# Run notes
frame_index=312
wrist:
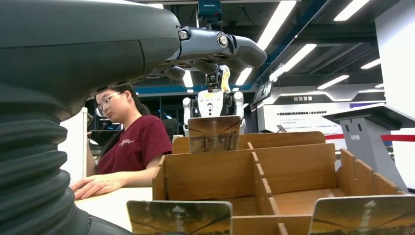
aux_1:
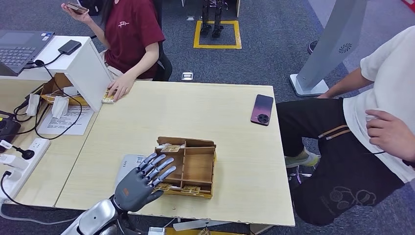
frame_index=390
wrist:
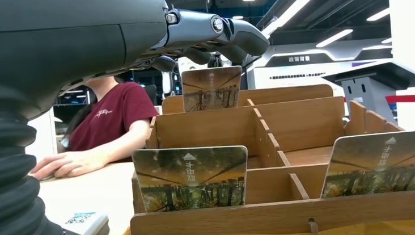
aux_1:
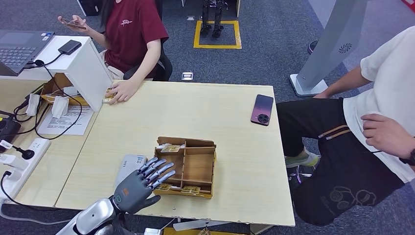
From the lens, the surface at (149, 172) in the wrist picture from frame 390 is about 4.2 inches away.
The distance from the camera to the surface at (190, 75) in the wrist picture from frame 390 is 7.6 inches.
